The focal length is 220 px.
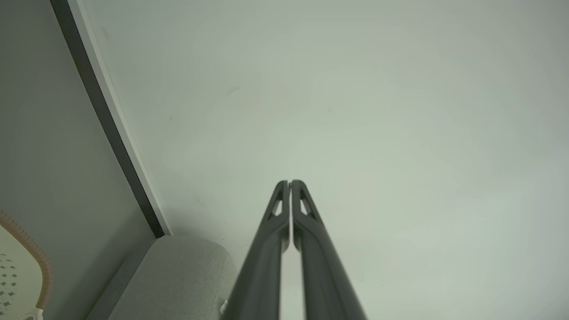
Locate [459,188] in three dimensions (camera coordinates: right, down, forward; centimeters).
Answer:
(57.4, 6.7, 69.1)

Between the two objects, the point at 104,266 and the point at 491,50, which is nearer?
the point at 491,50

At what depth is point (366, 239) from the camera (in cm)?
83.1

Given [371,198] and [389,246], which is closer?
[371,198]

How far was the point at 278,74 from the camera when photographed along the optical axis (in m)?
0.514

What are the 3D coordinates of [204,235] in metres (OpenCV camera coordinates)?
(-0.305, 0.257, 0.828)

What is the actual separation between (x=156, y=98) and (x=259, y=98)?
0.866 ft

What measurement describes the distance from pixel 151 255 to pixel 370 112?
72.4 centimetres

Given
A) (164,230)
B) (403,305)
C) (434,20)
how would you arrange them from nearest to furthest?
(434,20), (164,230), (403,305)

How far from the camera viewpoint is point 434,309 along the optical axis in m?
1.152

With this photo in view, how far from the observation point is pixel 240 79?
0.520m

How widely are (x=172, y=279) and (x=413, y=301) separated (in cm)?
118.6

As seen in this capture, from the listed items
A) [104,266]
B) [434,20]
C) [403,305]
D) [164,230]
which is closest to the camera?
[434,20]

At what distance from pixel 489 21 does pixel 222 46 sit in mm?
591

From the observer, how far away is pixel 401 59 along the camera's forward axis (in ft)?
1.622

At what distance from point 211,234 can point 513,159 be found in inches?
40.48

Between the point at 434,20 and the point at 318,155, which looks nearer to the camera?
the point at 434,20

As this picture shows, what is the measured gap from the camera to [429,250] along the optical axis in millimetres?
867

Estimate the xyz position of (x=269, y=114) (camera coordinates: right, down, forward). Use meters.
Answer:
(-0.038, -0.142, 0.565)

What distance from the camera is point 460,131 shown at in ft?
1.918

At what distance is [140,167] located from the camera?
0.651 metres

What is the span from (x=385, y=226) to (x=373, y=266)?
0.251m

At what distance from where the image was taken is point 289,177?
655 mm
